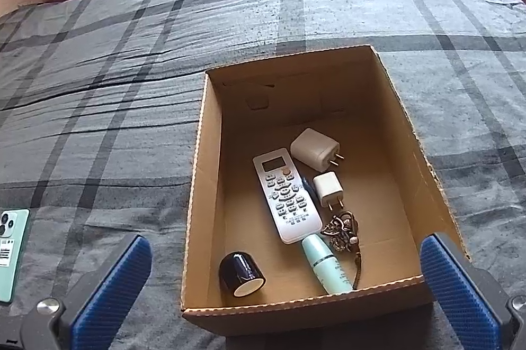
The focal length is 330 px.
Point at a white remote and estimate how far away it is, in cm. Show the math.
Pixel: (286, 195)
Edge pixels: (267, 202), (305, 189)
Size in pixels = √((305 - 267)² + (202 - 189)²) = 40 px
Actual size ≈ 4.6 cm
Depth = focal length × actual size / size in pixels = 330 × 4.6 / 40 = 37.9 cm
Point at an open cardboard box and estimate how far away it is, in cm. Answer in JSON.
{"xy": [204, 147], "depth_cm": 33.0}
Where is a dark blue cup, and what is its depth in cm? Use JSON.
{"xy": [241, 273], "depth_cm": 30.1}
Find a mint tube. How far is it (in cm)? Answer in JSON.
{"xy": [327, 264], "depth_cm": 30.6}
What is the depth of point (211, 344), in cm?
27.8
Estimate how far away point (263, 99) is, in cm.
44.1
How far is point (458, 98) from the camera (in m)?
0.468
